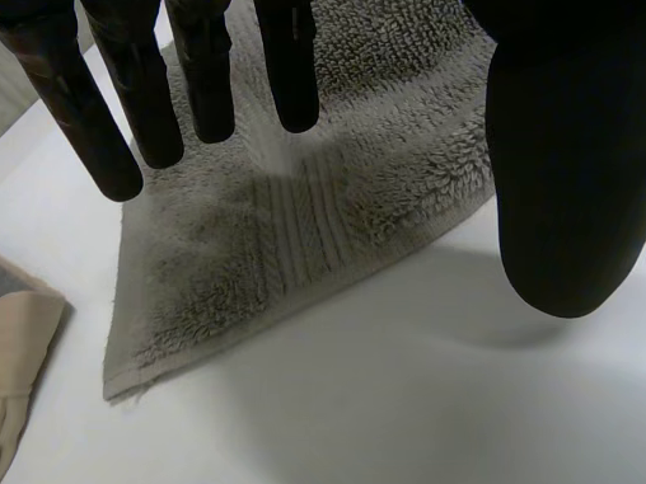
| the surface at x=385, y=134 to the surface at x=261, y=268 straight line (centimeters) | 6 |
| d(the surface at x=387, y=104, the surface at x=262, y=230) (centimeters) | 6 |
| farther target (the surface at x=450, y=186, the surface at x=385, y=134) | surface at x=385, y=134 |
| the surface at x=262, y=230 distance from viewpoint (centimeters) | 18 |
